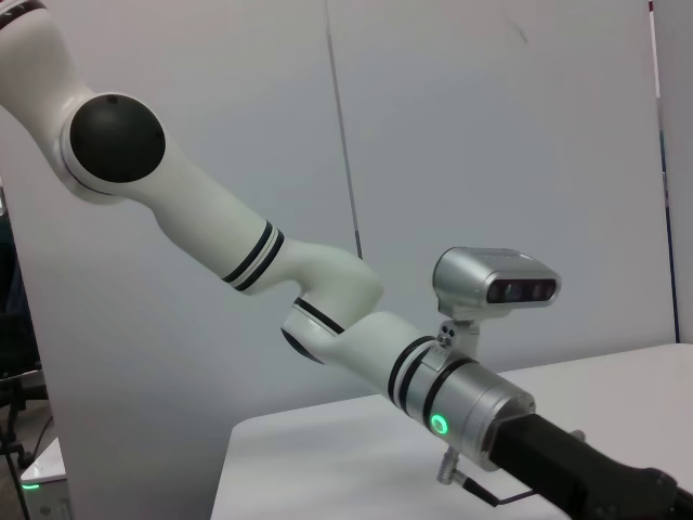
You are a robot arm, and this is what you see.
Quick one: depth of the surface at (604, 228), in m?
0.885 meters
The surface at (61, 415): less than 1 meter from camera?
yep
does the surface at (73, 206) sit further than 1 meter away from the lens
nope
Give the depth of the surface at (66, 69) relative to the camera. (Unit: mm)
499 millimeters
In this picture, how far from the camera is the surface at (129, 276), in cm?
81.4 centimeters
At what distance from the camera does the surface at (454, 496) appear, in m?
0.587 meters
